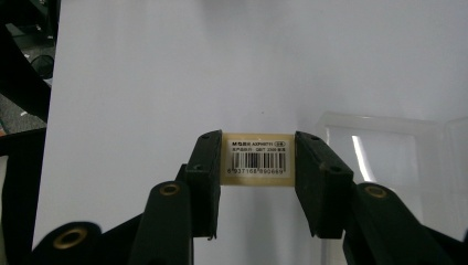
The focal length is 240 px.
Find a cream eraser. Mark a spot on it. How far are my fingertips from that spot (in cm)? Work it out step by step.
Where the fingertips would meet: at (252, 146), depth ≈ 11.2 cm
Cream eraser: at (257, 155), depth ≈ 8.9 cm
Forward = object depth - fingertip depth = 8.9 - 11.2 = -2.3 cm
Right of the fingertips ≈ 0.0 cm
Down from the fingertips ≈ 0.2 cm
Distance = sqrt(forward^2 + right^2 + down^2) = sqrt((-2.3)^2 + 0.0^2 + 0.2^2) = 2.3 cm
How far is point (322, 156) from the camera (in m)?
0.074
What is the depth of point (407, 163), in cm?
15.8
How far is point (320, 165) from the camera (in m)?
0.069
